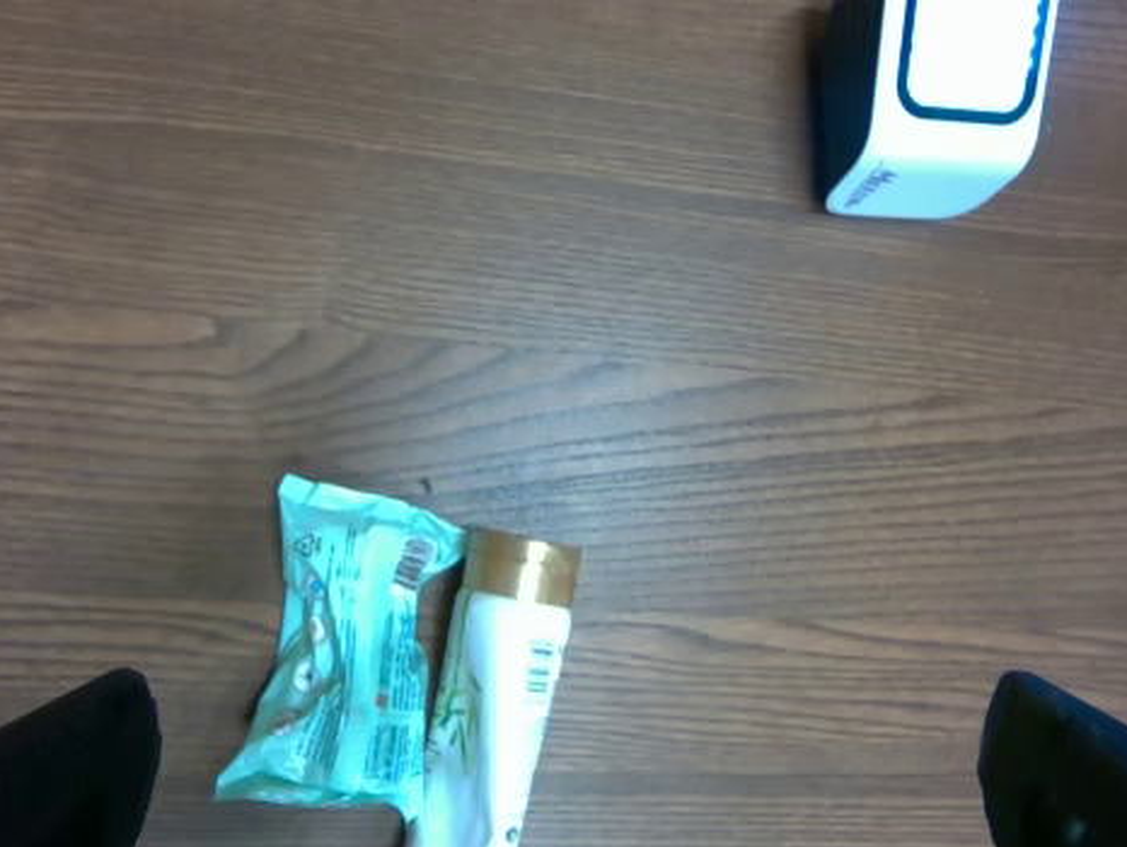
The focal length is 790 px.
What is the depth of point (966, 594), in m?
0.403
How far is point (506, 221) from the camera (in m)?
0.377
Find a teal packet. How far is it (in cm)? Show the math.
Location: (330, 753)
Opposite edges: (316, 803), (382, 496)
Size in the image = sqrt((382 - 316)^2 + (803 - 496)^2) = 314 px
True size ≈ 12.4 cm
Distance from the camera = focal length * true size / size in the image = 790 * 12.4 / 314 = 31.2 cm
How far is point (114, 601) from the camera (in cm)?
32.4
